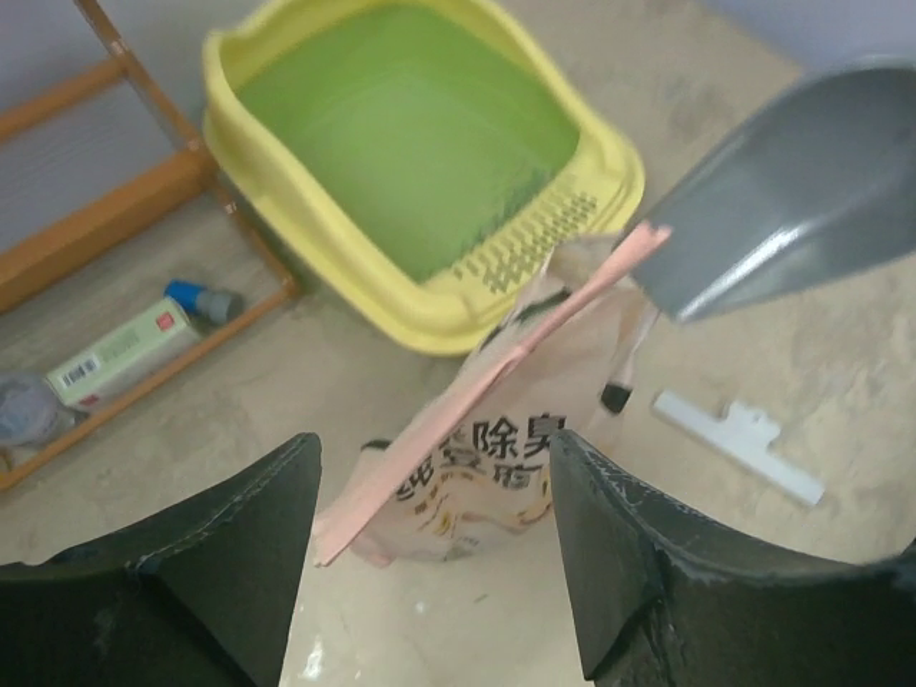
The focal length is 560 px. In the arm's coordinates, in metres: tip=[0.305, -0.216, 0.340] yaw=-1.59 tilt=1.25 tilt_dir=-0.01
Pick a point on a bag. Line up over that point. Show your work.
Bag: at (444, 493)
Where the gripper would land: (460, 531)
Offset right in the picture ~ -0.007 m
Offset up in the picture ~ 0.015 m
Picture right, in the arm's axes = (cos(yaw), sin(yaw)) = (cos(-1.59), sin(-1.59)) = (-0.019, -1.000)
Picture up, in the arm's axes = (-sin(yaw), cos(yaw)) = (1.000, -0.019)
Move = offset right * picture right + offset up * picture up = -0.007 * (-0.019, -1.000) + 0.015 * (1.000, -0.019) = (0.015, 0.007) m
New position = tip + move = (0.305, -0.216) + (0.015, 0.007) = (0.320, -0.209) m
Length of the move = sqrt(0.015**2 + 0.007**2) = 0.017 m
Lined up before the move (within 0.02 m)? 0.017 < 0.02, so yes
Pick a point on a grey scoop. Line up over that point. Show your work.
Grey scoop: at (803, 201)
Where the gripper would land: (460, 531)
Offset right in the picture ~ 0.147 m
Offset up in the picture ~ 0.110 m
Picture right, in the arm's axes = (cos(yaw), sin(yaw)) = (cos(-1.59), sin(-1.59)) = (-0.019, -1.000)
Picture up, in the arm's axes = (-sin(yaw), cos(yaw)) = (1.000, -0.019)
Move = offset right * picture right + offset up * picture up = 0.147 * (-0.019, -1.000) + 0.110 * (1.000, -0.019) = (0.107, -0.149) m
New position = tip + move = (0.305, -0.216) + (0.107, -0.149) = (0.412, -0.365) m
Length of the move = sqrt(0.107**2 + (-0.149)**2) = 0.183 m
Lined up before the move (within 0.02 m)? 0.183 >= 0.02, so no
